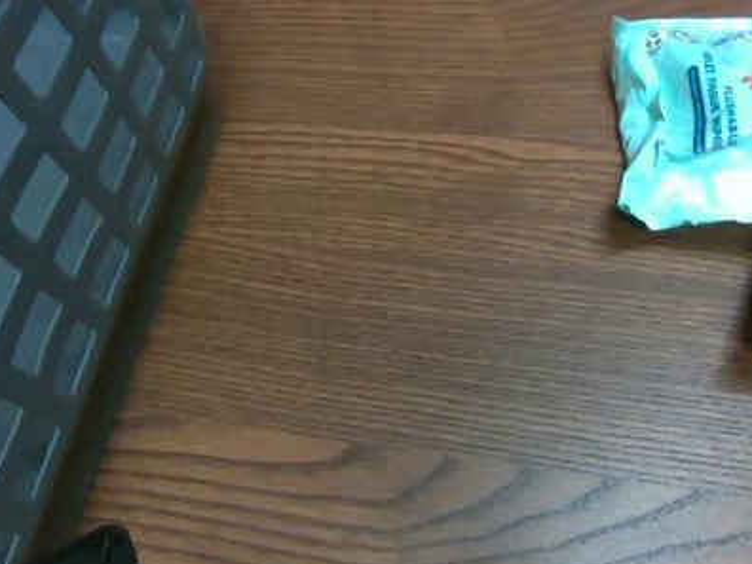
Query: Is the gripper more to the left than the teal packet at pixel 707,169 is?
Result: Yes.
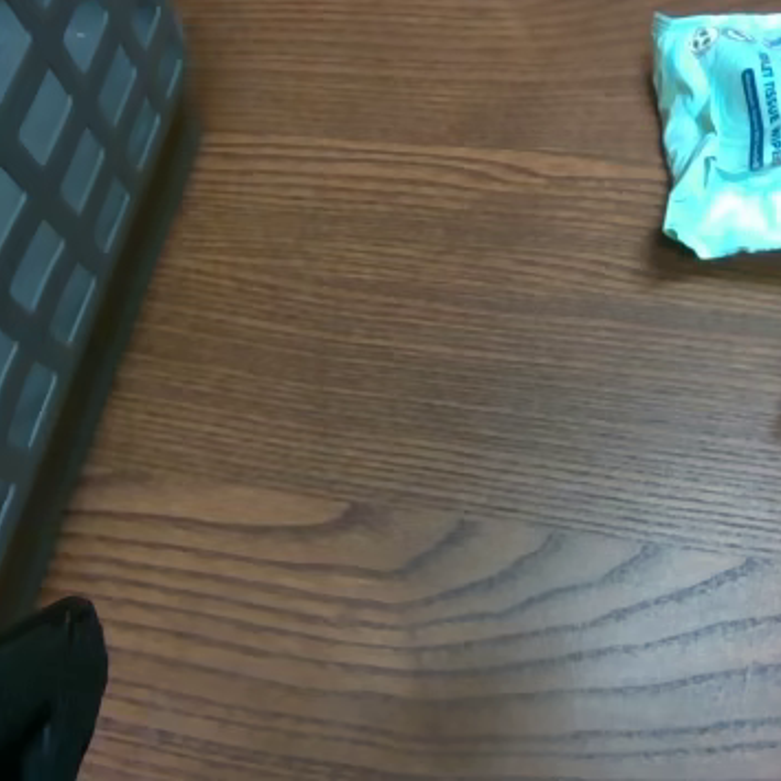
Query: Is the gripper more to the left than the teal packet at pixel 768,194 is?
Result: Yes.
